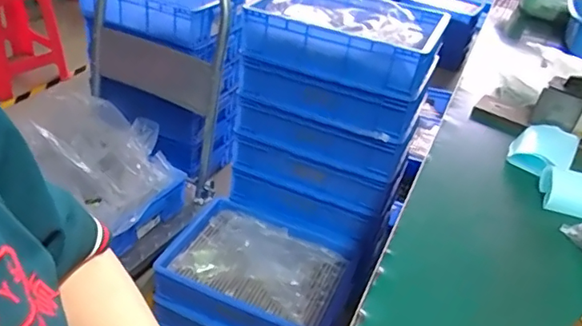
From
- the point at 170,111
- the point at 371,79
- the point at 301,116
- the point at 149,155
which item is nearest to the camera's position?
the point at 371,79

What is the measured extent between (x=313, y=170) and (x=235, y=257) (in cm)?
27.3

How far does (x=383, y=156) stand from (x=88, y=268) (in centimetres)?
88.7

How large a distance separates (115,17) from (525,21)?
3.330 ft

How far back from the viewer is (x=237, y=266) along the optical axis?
1203 millimetres

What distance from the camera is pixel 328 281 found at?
1.236 m

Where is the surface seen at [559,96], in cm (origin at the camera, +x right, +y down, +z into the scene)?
(35.0, -8.8, 70.2)

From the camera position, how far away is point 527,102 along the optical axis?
800 mm

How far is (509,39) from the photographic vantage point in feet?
3.867

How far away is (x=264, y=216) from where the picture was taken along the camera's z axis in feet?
4.443

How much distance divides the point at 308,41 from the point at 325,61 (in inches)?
2.23

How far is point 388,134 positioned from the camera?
112.5 cm

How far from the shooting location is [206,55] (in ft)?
4.797

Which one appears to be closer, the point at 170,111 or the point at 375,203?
the point at 375,203

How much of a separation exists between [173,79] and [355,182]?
537 mm

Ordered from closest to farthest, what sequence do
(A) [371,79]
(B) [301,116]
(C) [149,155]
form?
(A) [371,79], (B) [301,116], (C) [149,155]

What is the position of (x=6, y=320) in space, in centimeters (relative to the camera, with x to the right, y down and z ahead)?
(-11.1, 6.2, 20.4)

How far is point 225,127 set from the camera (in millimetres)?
1742

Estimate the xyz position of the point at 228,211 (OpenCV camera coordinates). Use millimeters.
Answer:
(-160, 124, 1344)

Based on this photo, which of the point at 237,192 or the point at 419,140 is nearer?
the point at 237,192

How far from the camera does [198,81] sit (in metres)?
1.312

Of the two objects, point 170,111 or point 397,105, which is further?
point 170,111

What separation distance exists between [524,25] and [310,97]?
50.3 cm
